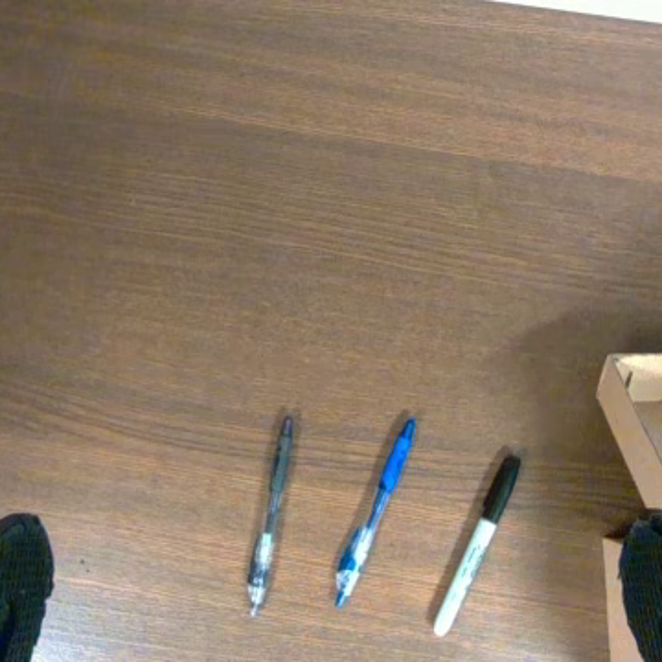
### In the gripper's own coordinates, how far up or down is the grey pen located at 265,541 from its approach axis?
Down by 10.1 in.

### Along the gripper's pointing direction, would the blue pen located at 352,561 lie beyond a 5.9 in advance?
Yep.

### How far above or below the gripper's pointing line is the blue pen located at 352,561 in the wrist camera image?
Down by 10.5 in.

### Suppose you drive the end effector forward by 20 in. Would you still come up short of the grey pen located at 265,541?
Nope.

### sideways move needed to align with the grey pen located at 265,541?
Left by 2.3 in.

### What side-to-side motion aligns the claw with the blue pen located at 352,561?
Right by 0.2 in.

